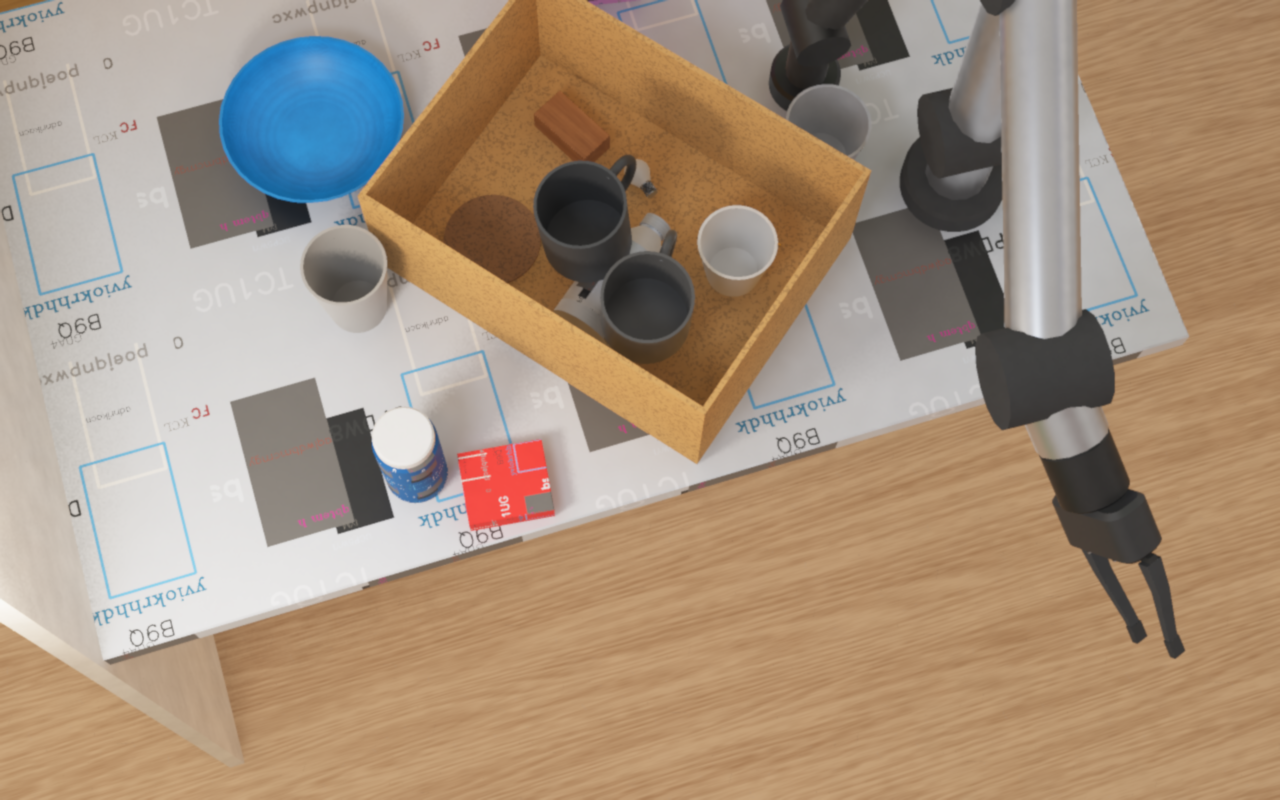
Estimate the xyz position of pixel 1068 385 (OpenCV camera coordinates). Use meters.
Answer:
(0.356, -0.012, 1.572)

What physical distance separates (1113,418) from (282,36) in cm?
132.6

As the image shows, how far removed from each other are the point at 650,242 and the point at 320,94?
40.9cm

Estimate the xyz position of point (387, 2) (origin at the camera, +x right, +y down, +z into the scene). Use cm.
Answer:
(-27.8, -43.8, 208.7)

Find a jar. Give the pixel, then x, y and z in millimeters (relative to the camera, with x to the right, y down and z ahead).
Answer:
(409,454), at (-217, 51, 1786)

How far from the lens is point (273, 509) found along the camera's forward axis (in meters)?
1.91

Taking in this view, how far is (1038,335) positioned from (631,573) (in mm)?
1159

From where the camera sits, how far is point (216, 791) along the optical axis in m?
2.55

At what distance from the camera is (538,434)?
1937 mm

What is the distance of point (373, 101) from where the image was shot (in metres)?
2.03

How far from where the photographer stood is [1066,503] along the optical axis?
1.64m

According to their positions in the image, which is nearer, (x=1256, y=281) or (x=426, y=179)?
(x=426, y=179)

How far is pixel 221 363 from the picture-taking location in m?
1.96

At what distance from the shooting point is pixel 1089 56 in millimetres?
2904

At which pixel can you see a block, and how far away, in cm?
(571, 129), 200.6 cm

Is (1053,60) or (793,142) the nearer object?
(1053,60)

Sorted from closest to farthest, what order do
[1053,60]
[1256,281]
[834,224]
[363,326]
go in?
[1053,60], [834,224], [363,326], [1256,281]

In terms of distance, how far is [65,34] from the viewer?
6.790ft

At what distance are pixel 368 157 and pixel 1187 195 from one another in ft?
4.52
